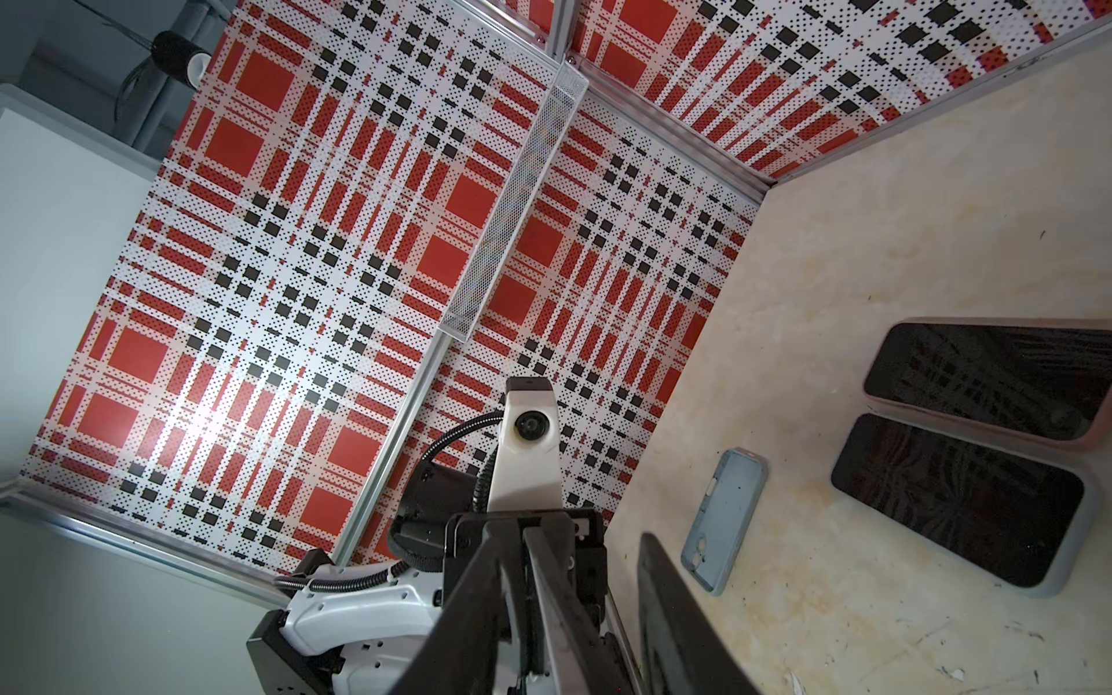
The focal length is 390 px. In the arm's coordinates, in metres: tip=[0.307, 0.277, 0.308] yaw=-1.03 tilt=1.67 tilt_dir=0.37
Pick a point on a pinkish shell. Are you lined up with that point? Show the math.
Pinkish shell: pixel (992, 386)
Spot straight below the gripper: below the picture
Offset right in the picture ~ 0.131 m
Offset up in the picture ~ 0.179 m
Picture right, in the arm's axes = (cos(yaw), sin(yaw)) = (cos(-1.03), sin(-1.03)) = (0.515, -0.857)
Picture up, in the arm's axes = (-sin(yaw), cos(yaw)) = (0.857, 0.515)
Move = offset right * picture right + offset up * picture up = 0.131 * (0.515, -0.857) + 0.179 * (0.857, 0.515) = (0.221, -0.020) m
New position = tip + move = (0.307, 0.277) + (0.221, -0.020) = (0.528, 0.257) m
Distance to move = sqrt(0.221**2 + (-0.020)**2) = 0.222 m
Lined up (within 0.02 m)? 0.222 >= 0.02, so no
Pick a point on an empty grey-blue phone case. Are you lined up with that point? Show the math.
Empty grey-blue phone case: pixel (724, 519)
Spot straight below the gripper: below the picture
Offset right in the picture ~ -0.108 m
Offset up in the picture ~ 0.310 m
Picture right, in the arm's axes = (cos(yaw), sin(yaw)) = (cos(-1.03), sin(-1.03)) = (0.515, -0.857)
Picture up, in the arm's axes = (-sin(yaw), cos(yaw)) = (0.857, 0.515)
Move = offset right * picture right + offset up * picture up = -0.108 * (0.515, -0.857) + 0.310 * (0.857, 0.515) = (0.210, 0.252) m
New position = tip + move = (0.307, 0.277) + (0.210, 0.252) = (0.517, 0.529) m
Distance to move = sqrt(0.210**2 + 0.252**2) = 0.328 m
Lined up (within 0.02 m)? 0.328 >= 0.02, so no
